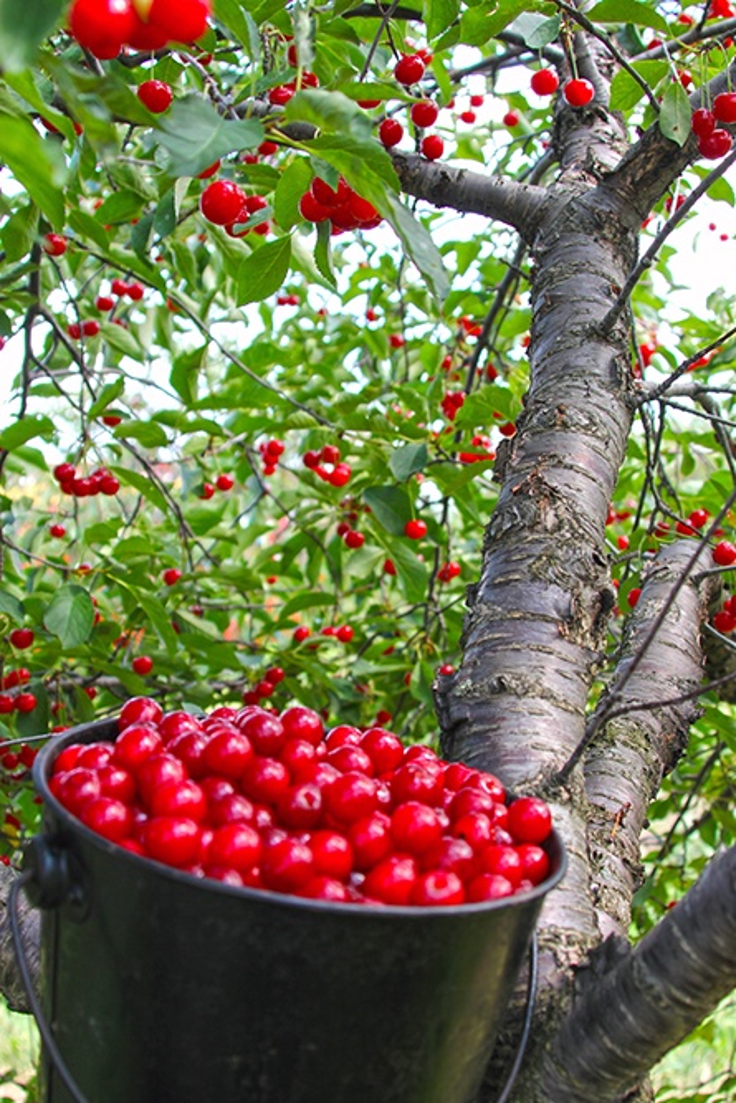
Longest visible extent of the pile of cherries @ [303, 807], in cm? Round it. around 22 centimetres
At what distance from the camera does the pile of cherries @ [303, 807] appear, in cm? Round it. around 70 centimetres
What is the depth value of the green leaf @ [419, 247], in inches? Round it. around 27 inches
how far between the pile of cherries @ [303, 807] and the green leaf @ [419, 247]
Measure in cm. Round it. around 25 centimetres
